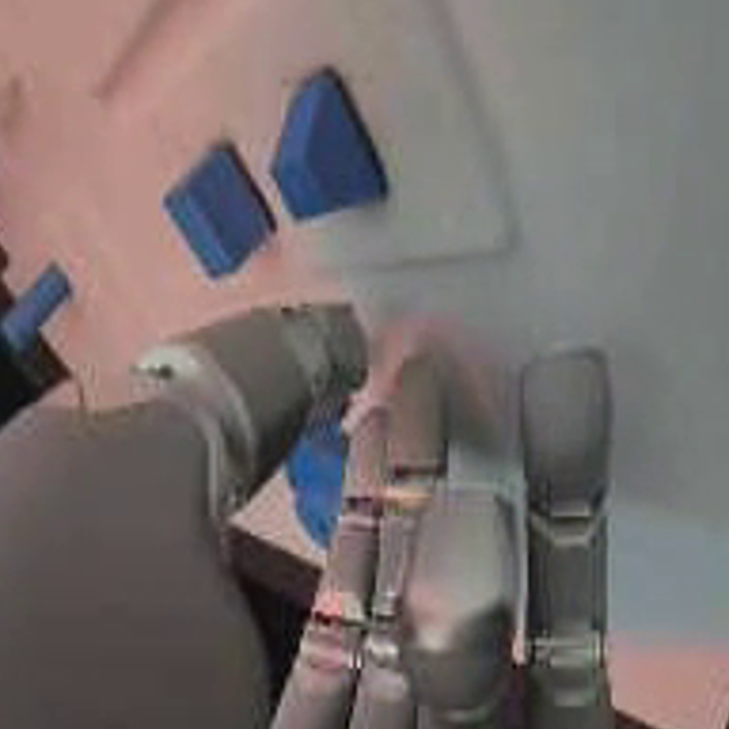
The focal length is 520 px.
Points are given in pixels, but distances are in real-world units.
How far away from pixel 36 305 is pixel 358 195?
0.18m

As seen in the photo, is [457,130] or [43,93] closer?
[457,130]

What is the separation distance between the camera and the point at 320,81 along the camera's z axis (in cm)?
9.6

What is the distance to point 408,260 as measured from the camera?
116mm

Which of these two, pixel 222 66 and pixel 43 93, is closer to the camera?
pixel 222 66

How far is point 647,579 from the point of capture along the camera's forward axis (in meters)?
0.13

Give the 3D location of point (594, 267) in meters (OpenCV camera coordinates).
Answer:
(0.045, -0.016, 0.099)

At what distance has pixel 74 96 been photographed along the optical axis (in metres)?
0.15

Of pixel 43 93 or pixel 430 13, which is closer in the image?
pixel 430 13

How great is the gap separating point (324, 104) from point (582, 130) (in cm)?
4.6

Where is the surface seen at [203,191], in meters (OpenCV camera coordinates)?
(-0.036, -0.034, 0.117)

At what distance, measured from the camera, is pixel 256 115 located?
0.373 ft

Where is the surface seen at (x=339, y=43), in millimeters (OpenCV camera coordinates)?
(-2, -49, 94)

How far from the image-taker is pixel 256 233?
12.7 cm

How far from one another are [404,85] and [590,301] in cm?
4.9

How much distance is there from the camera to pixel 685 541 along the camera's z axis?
11.9cm

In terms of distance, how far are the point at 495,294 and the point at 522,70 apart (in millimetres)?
41

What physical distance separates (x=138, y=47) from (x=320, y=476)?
0.13m

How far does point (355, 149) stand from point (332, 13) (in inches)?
0.83

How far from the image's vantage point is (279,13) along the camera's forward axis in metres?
0.10

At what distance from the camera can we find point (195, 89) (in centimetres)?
12.0
